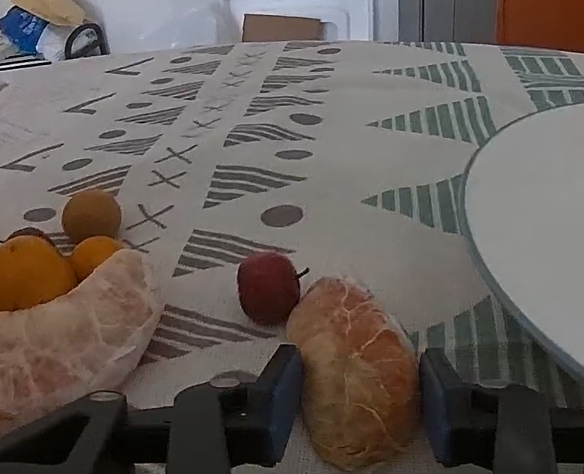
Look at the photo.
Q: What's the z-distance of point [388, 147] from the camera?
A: 28.5 cm.
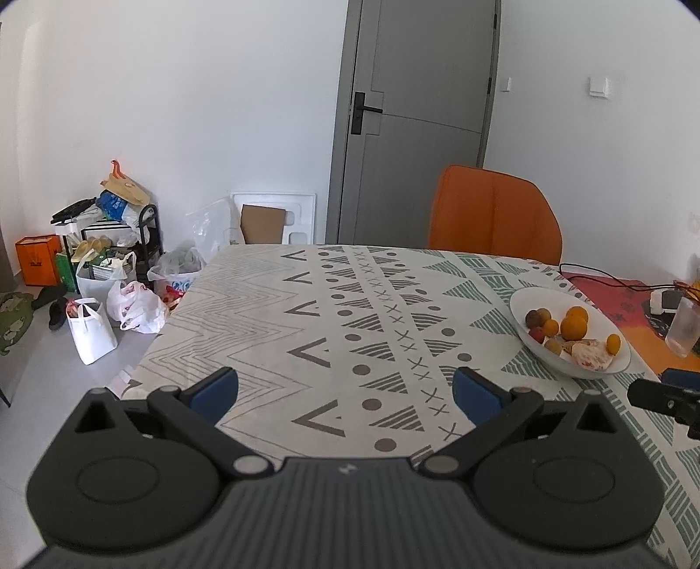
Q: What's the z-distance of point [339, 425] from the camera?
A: 26.7 cm.
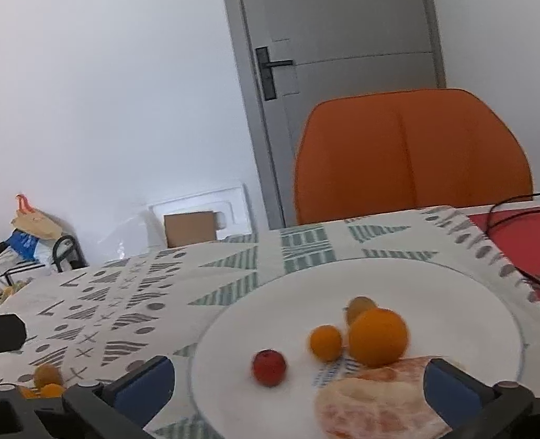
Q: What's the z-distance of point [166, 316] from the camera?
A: 36.2 cm.
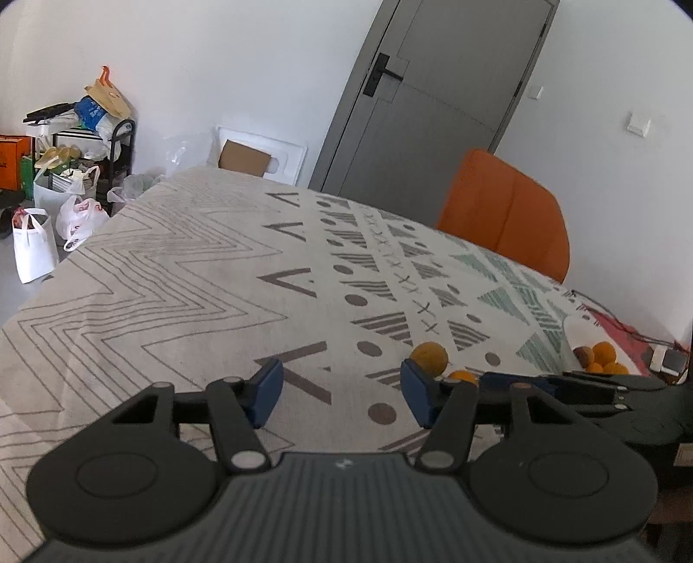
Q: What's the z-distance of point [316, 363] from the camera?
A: 18.4 cm.
